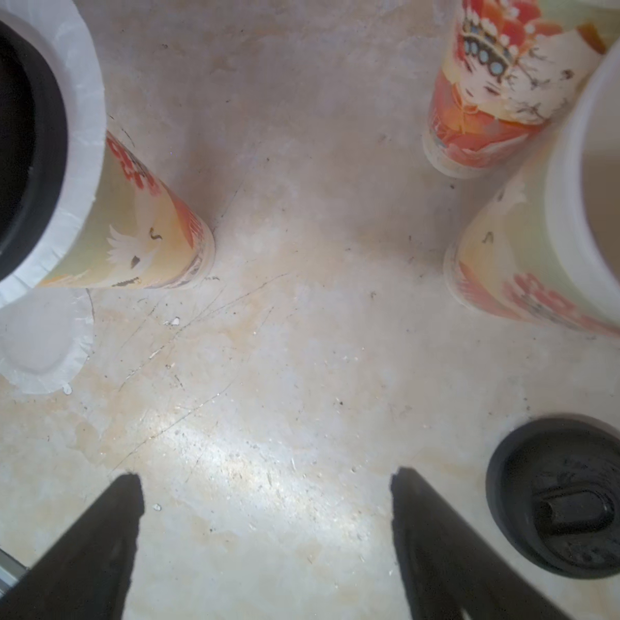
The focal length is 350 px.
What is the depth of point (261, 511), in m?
0.267
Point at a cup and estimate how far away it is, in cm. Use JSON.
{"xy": [539, 263], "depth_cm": 11.1}
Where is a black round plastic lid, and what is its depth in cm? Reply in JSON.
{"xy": [570, 485], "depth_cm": 20.9}
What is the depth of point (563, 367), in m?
0.227
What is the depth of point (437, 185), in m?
0.249
